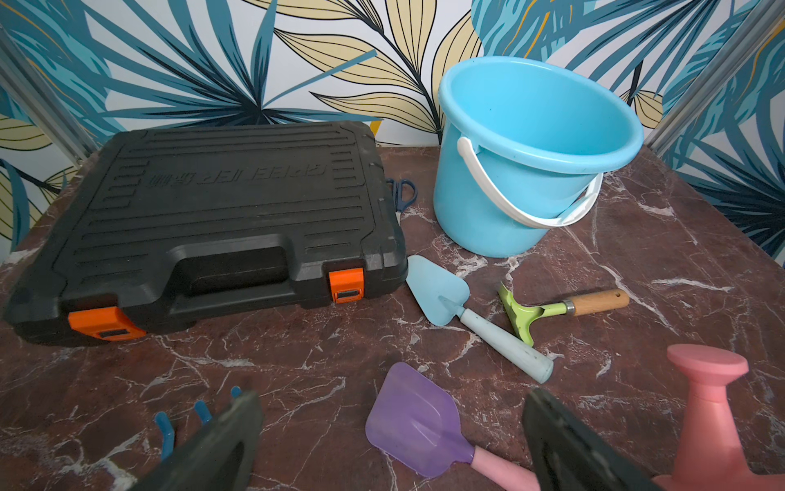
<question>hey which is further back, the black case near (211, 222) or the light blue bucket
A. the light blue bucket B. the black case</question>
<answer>A</answer>
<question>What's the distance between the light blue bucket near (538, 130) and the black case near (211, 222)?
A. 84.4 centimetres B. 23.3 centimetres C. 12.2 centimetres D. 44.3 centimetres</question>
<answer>D</answer>
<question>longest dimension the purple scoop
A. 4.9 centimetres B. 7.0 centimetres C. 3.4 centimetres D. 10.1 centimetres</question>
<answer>D</answer>
